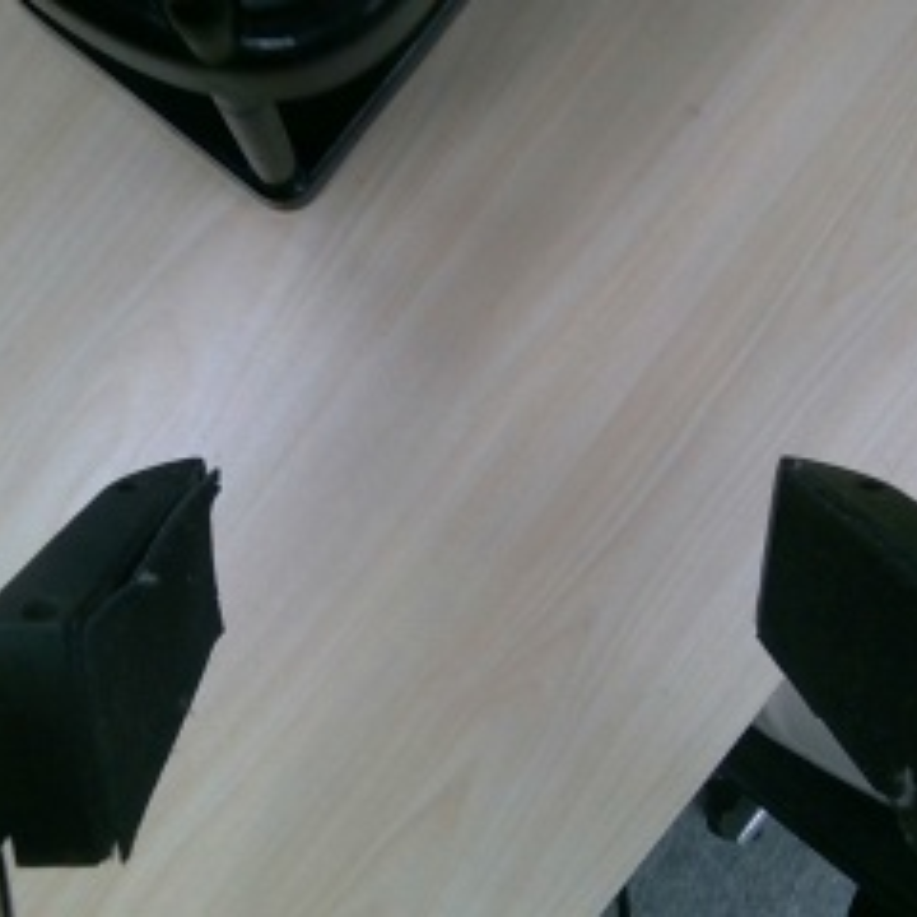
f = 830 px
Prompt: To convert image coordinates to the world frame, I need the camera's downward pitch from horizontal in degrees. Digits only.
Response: 85

